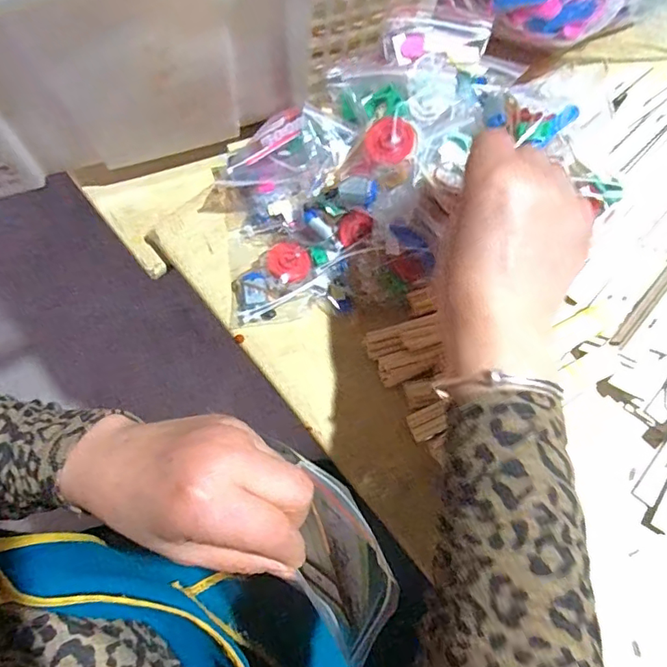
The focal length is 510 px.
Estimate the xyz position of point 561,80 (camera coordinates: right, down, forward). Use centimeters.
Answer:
(17.2, -18.9, 41.8)

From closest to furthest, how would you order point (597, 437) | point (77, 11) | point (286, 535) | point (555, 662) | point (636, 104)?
point (555, 662)
point (286, 535)
point (77, 11)
point (597, 437)
point (636, 104)

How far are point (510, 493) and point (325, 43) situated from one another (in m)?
0.343

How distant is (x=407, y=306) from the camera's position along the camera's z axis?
386 millimetres

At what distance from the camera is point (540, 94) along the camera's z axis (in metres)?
0.396

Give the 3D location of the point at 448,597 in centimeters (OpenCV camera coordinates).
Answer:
(5.3, 12.3, 22.7)

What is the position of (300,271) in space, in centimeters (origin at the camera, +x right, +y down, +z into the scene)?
(-2.6, -4.6, 40.4)

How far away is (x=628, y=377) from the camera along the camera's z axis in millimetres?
382

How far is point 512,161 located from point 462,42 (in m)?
0.185

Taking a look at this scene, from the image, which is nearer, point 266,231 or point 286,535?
point 286,535

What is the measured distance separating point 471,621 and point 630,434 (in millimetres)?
234

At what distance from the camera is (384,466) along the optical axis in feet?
1.206

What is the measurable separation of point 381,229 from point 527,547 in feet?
0.811

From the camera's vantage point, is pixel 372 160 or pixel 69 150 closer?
pixel 372 160

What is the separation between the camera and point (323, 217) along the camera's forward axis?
39.6 centimetres

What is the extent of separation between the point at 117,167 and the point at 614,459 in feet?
1.495

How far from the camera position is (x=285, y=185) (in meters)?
0.412

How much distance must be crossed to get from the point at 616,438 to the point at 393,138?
26.8 centimetres

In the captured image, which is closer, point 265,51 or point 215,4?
point 215,4

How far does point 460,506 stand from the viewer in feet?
0.801

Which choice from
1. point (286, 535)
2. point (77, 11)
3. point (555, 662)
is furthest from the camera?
point (77, 11)

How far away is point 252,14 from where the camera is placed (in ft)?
1.176

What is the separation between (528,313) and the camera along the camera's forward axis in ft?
0.923
